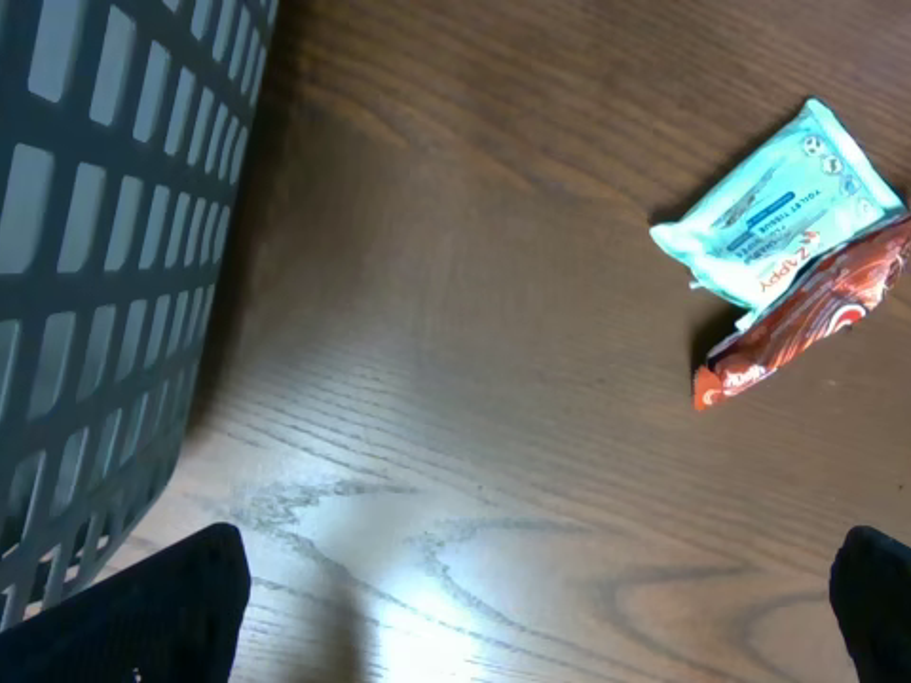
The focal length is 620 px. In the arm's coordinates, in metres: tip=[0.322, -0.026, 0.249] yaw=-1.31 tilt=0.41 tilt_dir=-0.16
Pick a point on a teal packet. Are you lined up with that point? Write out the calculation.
Teal packet: pixel (803, 198)
Spot straight below the gripper: (453, 362)
Offset right in the image ≈ 0.190 m
Offset up in the image ≈ 0.094 m
Image right, in the arm's axes = (cos(yaw), sin(yaw)) = (cos(-1.31), sin(-1.31)) = (0.258, -0.966)
Image up, in the arm's axes = (-sin(yaw), cos(yaw)) = (0.966, 0.258)
Move = offset right × image right + offset up × image up = 0.190 × (0.258, -0.966) + 0.094 × (0.966, 0.258) = (0.140, -0.159) m
Target = tip + move = (0.322, -0.026) + (0.140, -0.159) = (0.462, -0.185) m
Distance to move = √(0.140² + (-0.159)²) = 0.212 m
Lined up (within 0.02 m)? 0.212 ≥ 0.02, so no
